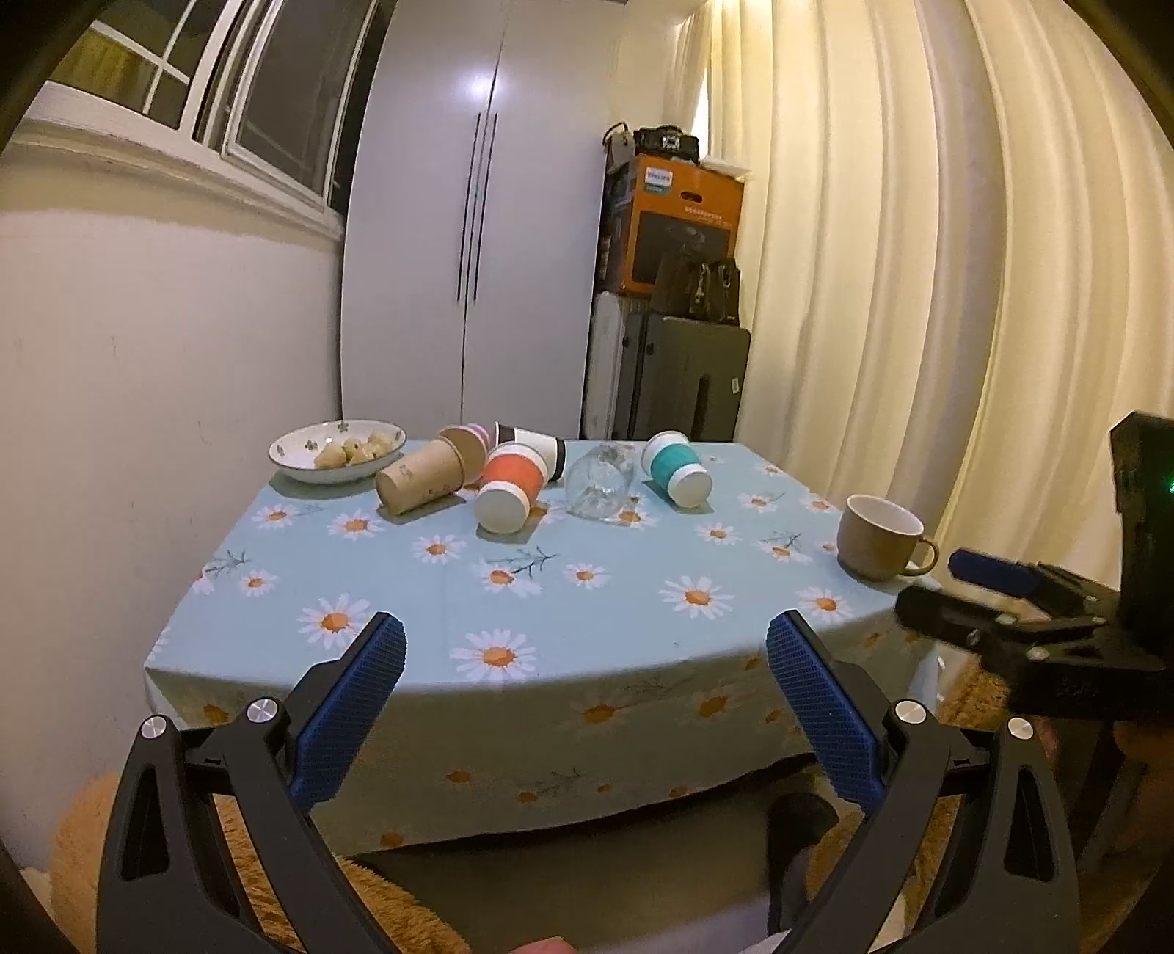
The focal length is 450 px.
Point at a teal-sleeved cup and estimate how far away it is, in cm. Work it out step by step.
Pixel: (676, 470)
Endpoints: (654, 435), (698, 507)
Span in pixels = sqrt((698 - 654)^2 + (507 - 435)^2) = 84 px
Physical span: about 11.2 cm
Depth = focal length * physical span / span in pixels = 450 * 11.2 / 84 = 60.0 cm
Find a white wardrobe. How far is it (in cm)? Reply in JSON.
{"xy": [478, 220], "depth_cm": 147.7}
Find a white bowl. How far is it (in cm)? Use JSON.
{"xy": [338, 450], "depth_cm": 53.5}
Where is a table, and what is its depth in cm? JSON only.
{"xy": [558, 616], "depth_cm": 35.0}
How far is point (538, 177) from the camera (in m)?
1.458
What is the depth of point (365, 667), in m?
0.087
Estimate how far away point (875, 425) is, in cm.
101.8
